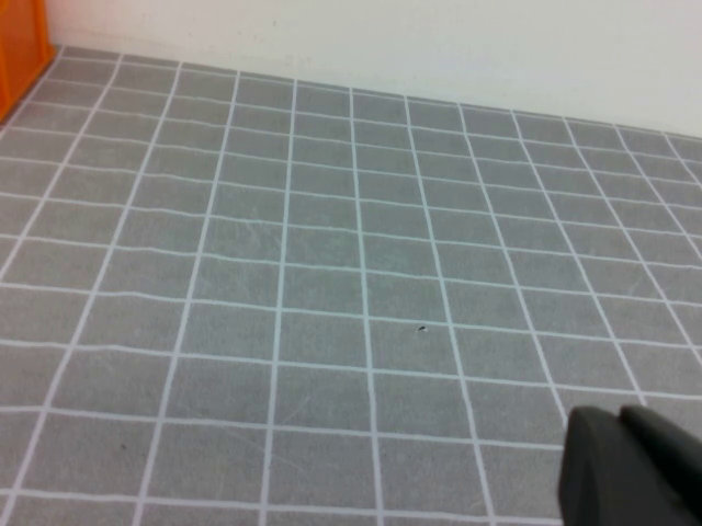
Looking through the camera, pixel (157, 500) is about 11 inches away.
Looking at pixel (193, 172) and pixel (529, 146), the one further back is pixel (529, 146).
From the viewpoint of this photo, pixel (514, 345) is 15 inches away.
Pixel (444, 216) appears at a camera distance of 19 inches.
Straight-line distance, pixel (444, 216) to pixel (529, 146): 6 inches.
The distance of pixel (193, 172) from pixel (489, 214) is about 8 inches.
